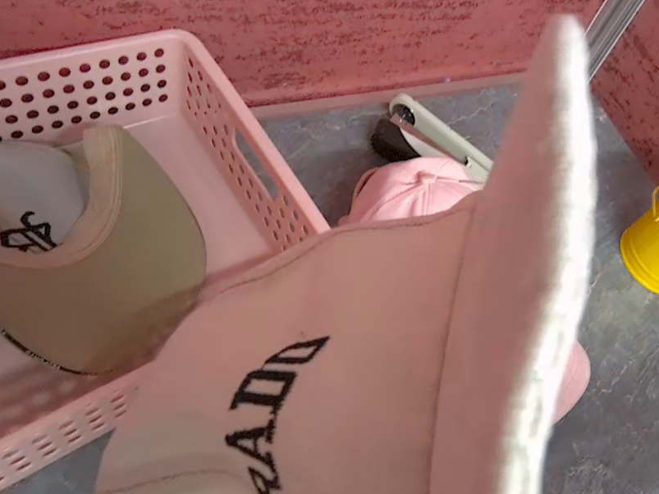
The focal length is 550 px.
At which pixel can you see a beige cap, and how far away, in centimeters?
(95,287), 43.2 centimeters

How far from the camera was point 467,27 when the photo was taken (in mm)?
667

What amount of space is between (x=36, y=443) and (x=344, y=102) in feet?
1.411

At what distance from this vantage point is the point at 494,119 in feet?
2.242

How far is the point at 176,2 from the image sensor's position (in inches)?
19.99

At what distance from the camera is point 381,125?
598mm

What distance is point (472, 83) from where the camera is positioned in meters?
0.715

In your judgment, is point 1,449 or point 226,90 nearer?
point 1,449

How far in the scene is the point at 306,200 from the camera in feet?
1.481

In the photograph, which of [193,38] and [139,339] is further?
[193,38]

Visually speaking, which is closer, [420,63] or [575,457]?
[575,457]

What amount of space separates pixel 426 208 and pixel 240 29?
0.804 feet

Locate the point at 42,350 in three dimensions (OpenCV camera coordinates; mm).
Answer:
(-169, 61, 372)

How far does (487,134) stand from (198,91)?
13.15 inches

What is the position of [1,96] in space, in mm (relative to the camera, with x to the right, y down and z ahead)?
(-234, -100, 472)

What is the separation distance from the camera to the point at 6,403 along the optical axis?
16.30 inches

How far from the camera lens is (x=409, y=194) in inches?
17.92

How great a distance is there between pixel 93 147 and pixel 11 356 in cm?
16.0
